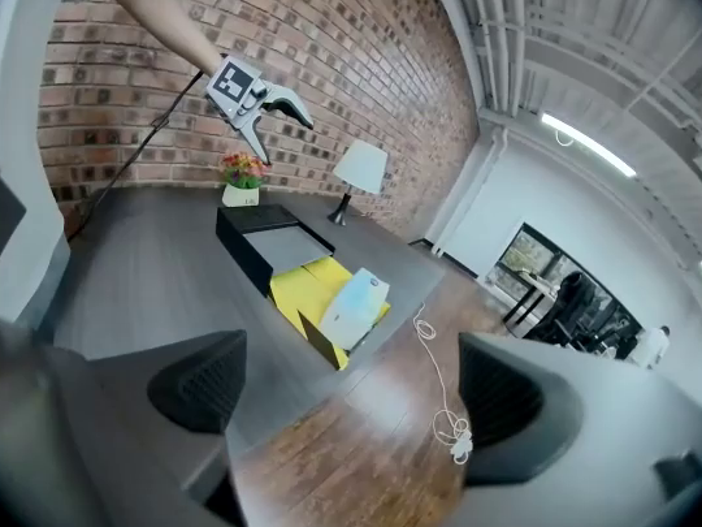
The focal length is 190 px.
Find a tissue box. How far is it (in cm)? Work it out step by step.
Position in the image: (355, 298)
Edges: (335, 295), (374, 324)
Size in pixels = sqrt((374 - 335)^2 + (324 - 295)^2) = 49 px
True size ≈ 7.9 cm
Distance from the camera = focal length * true size / size in pixels = 190 * 7.9 / 49 = 30.6 cm
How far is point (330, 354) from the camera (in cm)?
29.9
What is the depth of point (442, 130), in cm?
178.4
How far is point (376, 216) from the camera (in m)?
1.817
